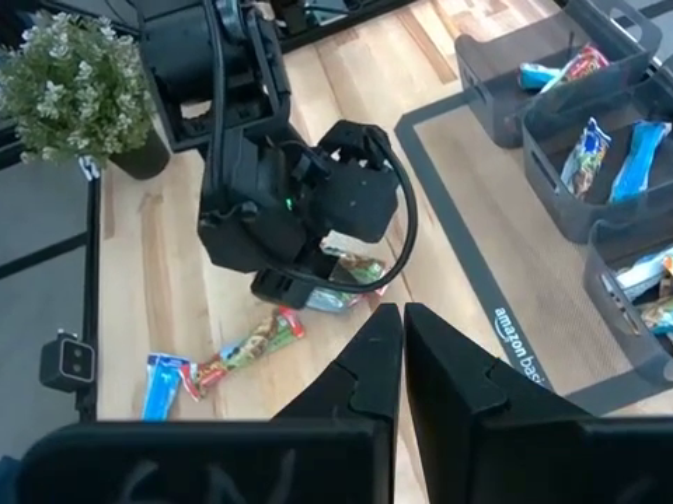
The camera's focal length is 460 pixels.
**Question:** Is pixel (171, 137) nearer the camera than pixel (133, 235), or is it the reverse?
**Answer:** pixel (171, 137)

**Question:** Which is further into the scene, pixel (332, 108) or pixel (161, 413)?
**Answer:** pixel (332, 108)

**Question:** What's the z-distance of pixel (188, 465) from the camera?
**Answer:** approximately 35mm

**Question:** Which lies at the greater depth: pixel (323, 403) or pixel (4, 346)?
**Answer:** pixel (4, 346)

